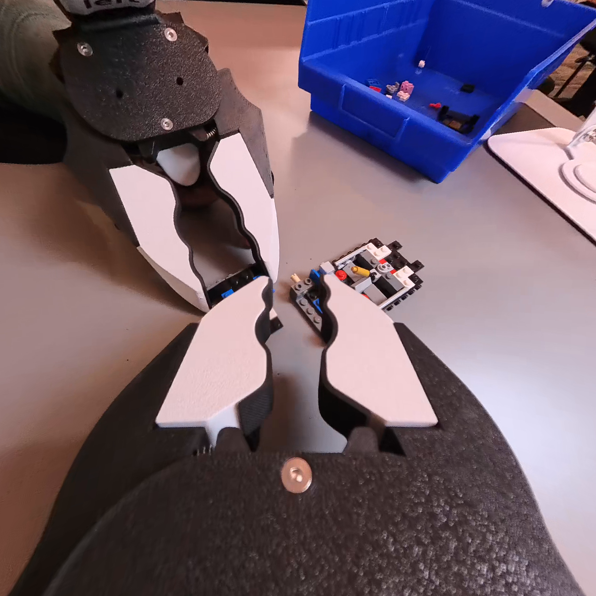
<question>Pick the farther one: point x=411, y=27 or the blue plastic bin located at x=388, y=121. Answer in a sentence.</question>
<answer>Point x=411, y=27 is deeper.</answer>
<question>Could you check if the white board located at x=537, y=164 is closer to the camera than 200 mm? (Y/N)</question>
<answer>N</answer>
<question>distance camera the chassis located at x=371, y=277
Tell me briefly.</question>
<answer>About 192 mm.</answer>
